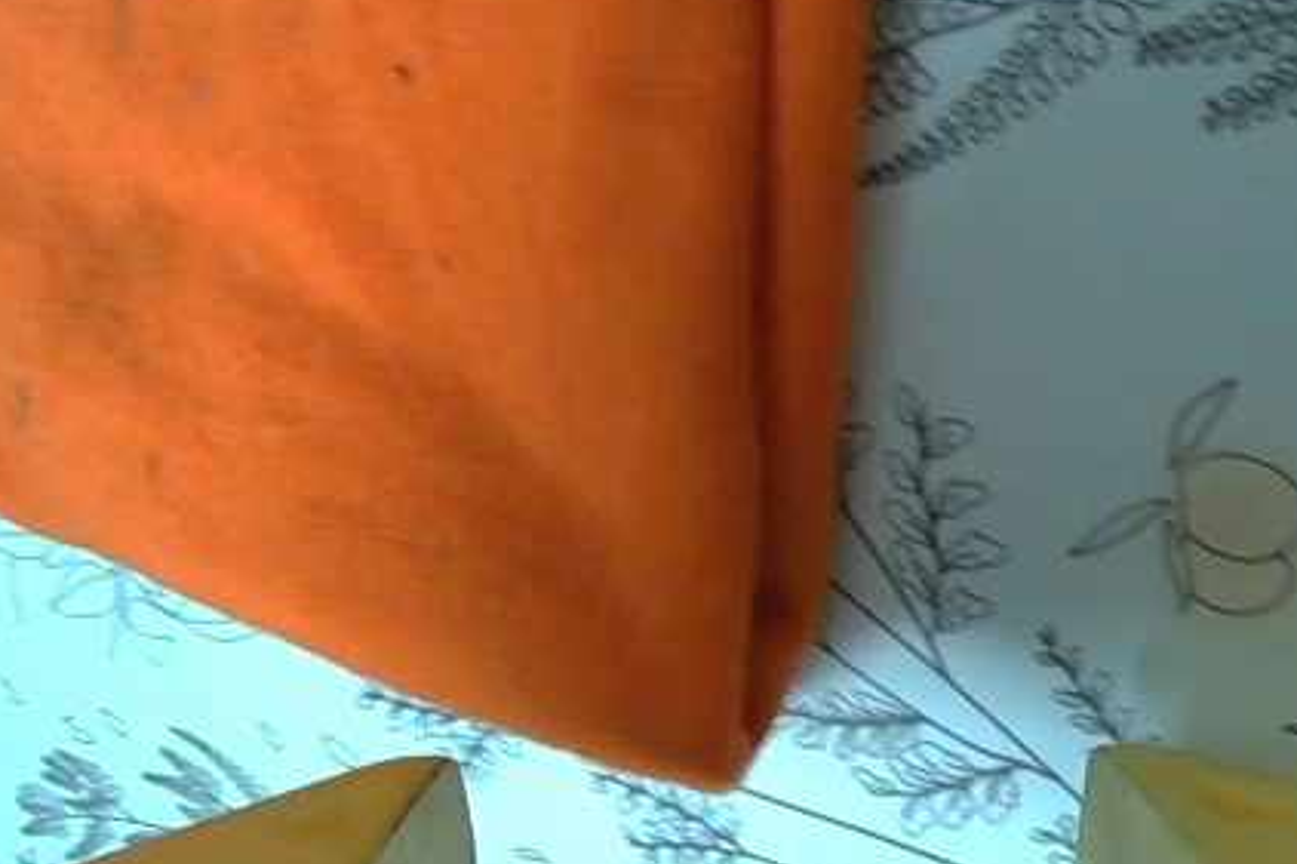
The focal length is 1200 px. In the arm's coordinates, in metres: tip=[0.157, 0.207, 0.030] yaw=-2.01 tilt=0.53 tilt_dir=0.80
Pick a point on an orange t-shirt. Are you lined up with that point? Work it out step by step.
Orange t-shirt: at (693, 656)
Where the gripper would land: (879, 681)
Offset right in the picture ≈ -0.014 m
Offset up in the picture ≈ 0.004 m
Picture right, in the arm's axes = (cos(yaw), sin(yaw)) = (cos(-2.01), sin(-2.01)) = (-0.425, -0.905)
Picture up, in the arm's axes = (-sin(yaw), cos(yaw)) = (0.905, -0.425)
Move = offset right · picture right + offset up · picture up = -0.014 · (-0.425, -0.905) + 0.004 · (0.905, -0.425) = (0.010, 0.011) m
New position = tip + move = (0.157, 0.207) + (0.010, 0.011) = (0.167, 0.218) m
Distance to move = √(0.010² + 0.011²) = 0.015 m
Lined up (within 0.02 m)? 0.015 < 0.02, so yes
